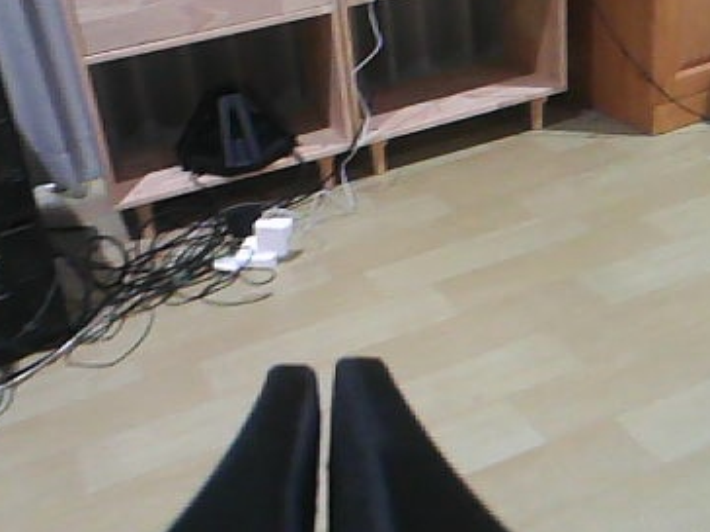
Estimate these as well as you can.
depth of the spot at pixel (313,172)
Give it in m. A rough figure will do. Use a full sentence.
The depth at the spot at pixel (313,172) is 2.4 m.
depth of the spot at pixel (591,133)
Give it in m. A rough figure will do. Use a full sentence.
The depth at the spot at pixel (591,133) is 2.4 m.
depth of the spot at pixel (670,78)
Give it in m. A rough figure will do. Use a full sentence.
The depth at the spot at pixel (670,78) is 2.3 m.
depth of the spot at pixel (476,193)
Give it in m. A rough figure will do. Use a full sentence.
The depth at the spot at pixel (476,193) is 2.2 m.
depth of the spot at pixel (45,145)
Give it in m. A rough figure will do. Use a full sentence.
The depth at the spot at pixel (45,145) is 2.4 m.
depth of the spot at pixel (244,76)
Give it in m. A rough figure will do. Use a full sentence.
The depth at the spot at pixel (244,76) is 2.5 m.
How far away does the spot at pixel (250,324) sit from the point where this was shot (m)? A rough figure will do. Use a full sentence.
The camera is separated from the spot at pixel (250,324) by 1.9 m.
